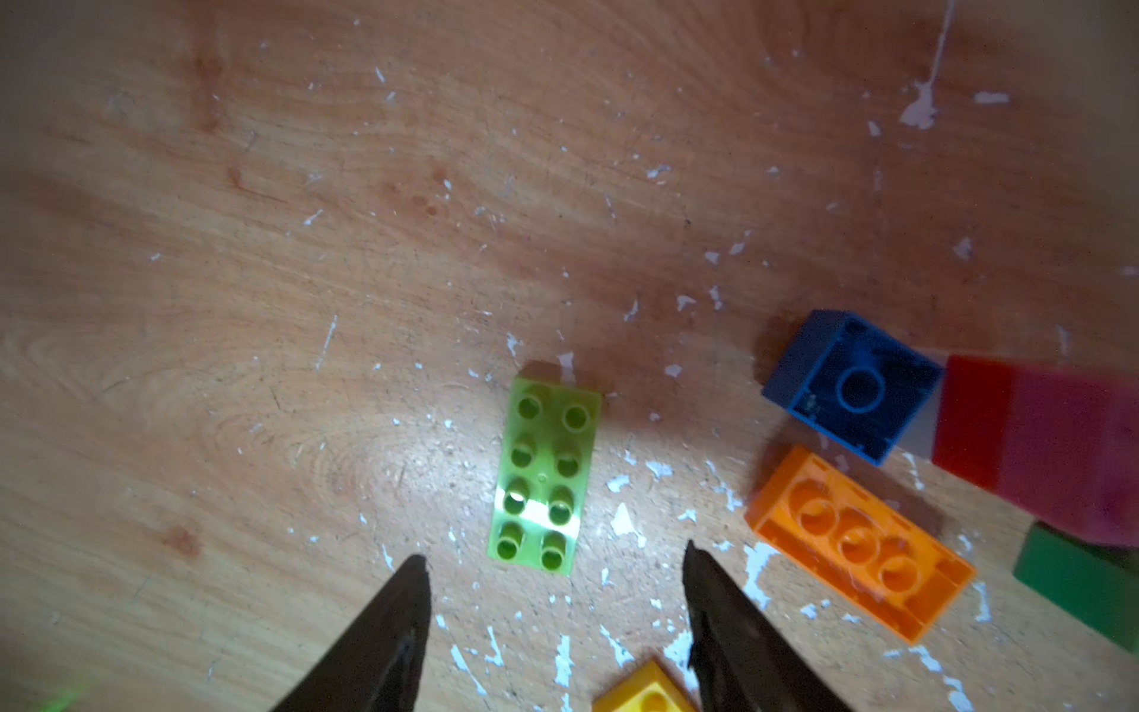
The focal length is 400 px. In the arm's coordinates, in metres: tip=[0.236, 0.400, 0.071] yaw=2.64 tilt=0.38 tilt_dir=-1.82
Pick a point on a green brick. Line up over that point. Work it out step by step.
Green brick: pixel (551, 416)
Spot straight below the gripper: (573, 489)
Gap right in the image ≈ -0.008 m
Gap up in the image ≈ 0.024 m
Image right, in the arm's axes = (cos(yaw), sin(yaw)) = (cos(2.64), sin(2.64)) = (-0.877, 0.481)
Image up, in the arm's axes = (-sin(yaw), cos(yaw)) = (-0.481, -0.877)
Move = gap right × image right + gap up × image up = -0.008 × (-0.877, 0.481) + 0.024 × (-0.481, -0.877) = (-0.005, -0.025) m
Target = tip + move = (0.236, 0.400) + (-0.005, -0.025) = (0.231, 0.375) m
Distance to move = √((-0.005)² + (-0.025)²) = 0.025 m
Lined up before the move (within 0.02 m)? 0.025 ≥ 0.02, so no
